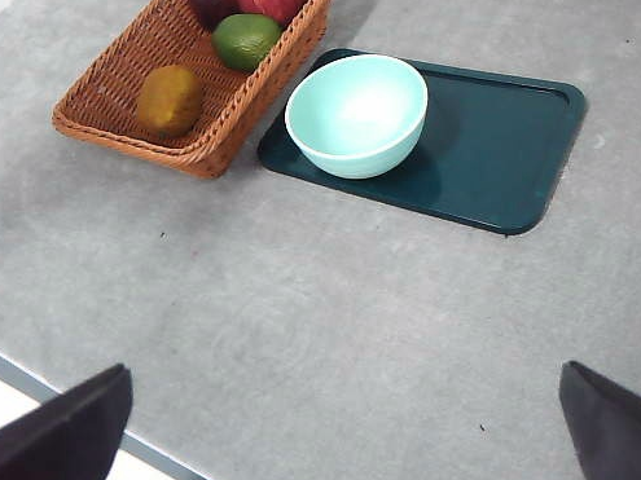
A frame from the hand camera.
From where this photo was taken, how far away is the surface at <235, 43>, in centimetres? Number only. 57.9
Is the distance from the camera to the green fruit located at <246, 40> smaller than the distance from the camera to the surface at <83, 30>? Yes.
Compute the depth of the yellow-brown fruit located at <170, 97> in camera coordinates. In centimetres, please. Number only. 54.9
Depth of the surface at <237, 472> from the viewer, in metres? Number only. 0.401
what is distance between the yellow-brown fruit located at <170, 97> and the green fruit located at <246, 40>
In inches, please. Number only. 3.7
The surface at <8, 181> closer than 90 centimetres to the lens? Yes.
